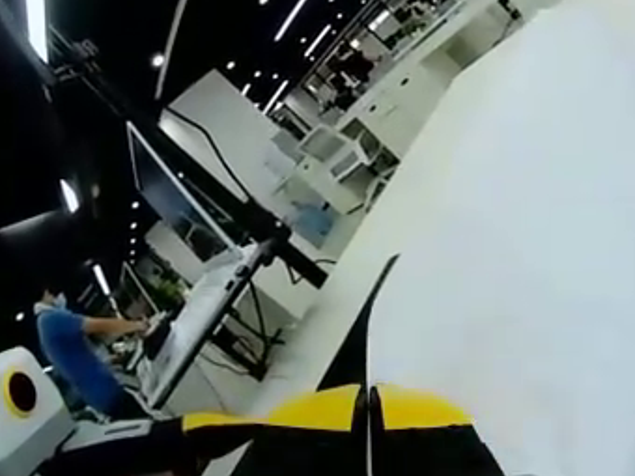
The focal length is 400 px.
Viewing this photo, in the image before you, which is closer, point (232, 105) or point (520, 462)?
point (520, 462)

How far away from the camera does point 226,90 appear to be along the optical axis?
4.76 meters

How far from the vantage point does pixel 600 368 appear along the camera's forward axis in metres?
0.15

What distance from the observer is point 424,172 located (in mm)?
633

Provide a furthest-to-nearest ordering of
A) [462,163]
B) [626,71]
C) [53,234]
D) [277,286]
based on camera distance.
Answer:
[277,286], [53,234], [462,163], [626,71]

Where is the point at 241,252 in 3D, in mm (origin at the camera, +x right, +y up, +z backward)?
(-102, -20, -525)

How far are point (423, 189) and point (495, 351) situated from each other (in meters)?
0.39

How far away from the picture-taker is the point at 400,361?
0.32 meters

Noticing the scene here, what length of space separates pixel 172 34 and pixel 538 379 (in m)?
4.10

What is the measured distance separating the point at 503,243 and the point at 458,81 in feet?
2.55

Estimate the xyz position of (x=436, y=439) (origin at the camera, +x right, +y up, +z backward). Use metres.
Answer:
(0.025, -0.045, -0.076)

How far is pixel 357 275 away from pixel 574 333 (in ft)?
1.24

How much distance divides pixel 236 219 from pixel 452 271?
0.41 m

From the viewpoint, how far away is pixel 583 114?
0.33 m

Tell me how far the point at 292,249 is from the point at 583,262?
0.54 m

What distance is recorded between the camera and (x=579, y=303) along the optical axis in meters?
0.19

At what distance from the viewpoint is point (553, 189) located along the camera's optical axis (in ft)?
0.97

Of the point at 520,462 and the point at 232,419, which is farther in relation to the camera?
the point at 232,419

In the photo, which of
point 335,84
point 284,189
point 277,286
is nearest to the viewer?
point 277,286

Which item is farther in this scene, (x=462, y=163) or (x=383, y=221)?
(x=383, y=221)

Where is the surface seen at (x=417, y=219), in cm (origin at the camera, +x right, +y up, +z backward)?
(13.3, 2.4, -51.4)

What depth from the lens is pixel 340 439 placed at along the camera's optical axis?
3.15 inches

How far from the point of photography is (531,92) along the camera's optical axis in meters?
0.48
